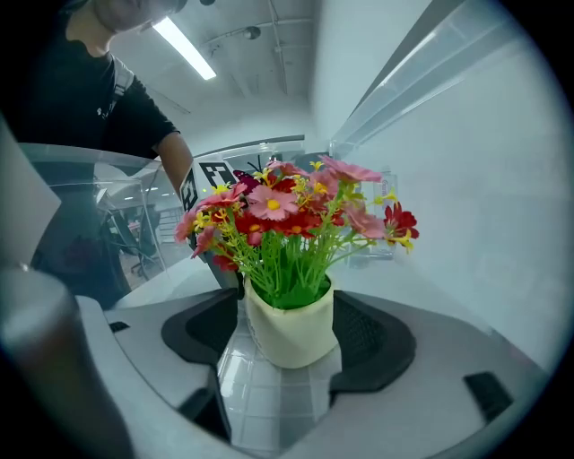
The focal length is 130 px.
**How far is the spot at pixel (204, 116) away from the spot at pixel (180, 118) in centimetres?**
80.3 cm

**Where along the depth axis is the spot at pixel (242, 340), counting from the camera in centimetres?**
14.4 cm

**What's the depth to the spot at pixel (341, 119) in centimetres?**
94.8 cm

